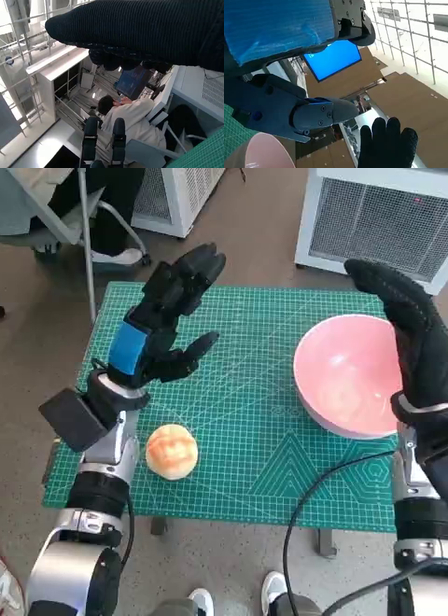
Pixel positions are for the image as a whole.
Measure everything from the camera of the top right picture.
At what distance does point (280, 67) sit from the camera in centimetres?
97.6

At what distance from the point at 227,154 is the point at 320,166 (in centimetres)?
217.3

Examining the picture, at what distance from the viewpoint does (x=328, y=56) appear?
3.966 feet

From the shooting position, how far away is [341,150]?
2.497 metres

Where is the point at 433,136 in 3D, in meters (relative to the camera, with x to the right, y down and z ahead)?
(1.165, 0.627, 2.108)

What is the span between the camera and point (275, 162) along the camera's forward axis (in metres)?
0.366

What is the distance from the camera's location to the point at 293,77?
109.8 cm

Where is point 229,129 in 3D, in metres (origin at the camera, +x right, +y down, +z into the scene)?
(-0.236, 0.101, 0.398)

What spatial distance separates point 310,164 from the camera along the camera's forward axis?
238.7 cm

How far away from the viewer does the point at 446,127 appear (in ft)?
7.084

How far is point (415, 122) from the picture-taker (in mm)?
2370

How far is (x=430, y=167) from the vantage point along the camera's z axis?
1.820m

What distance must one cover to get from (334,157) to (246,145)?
7.632 feet

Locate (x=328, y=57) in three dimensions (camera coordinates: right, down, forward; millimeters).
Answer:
(-49, -175, 1212)
